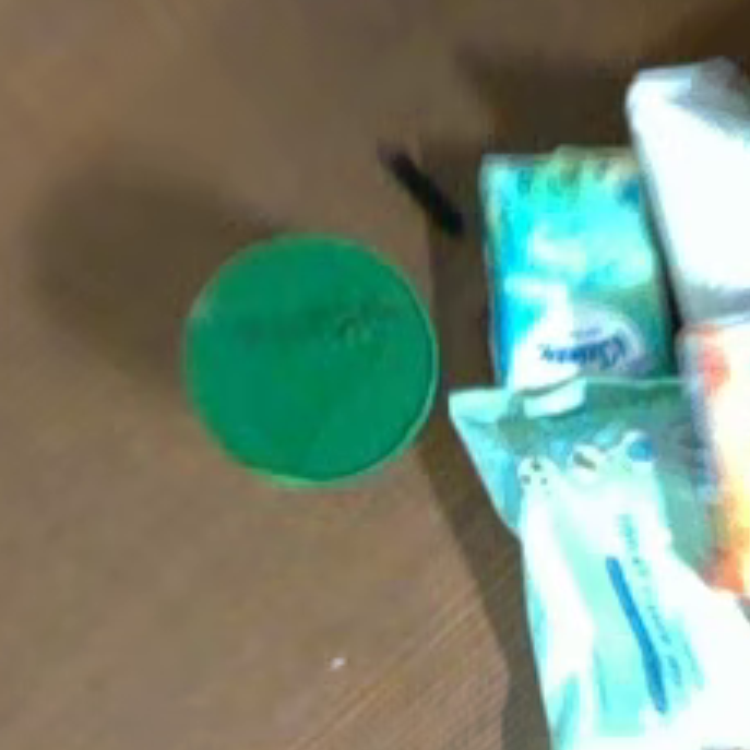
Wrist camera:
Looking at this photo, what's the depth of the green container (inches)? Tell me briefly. Maybe 11 in.
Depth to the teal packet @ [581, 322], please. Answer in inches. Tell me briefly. Roughly 12 in from the viewpoint.
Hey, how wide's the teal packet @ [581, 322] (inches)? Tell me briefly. Around 2 in, I'd say.
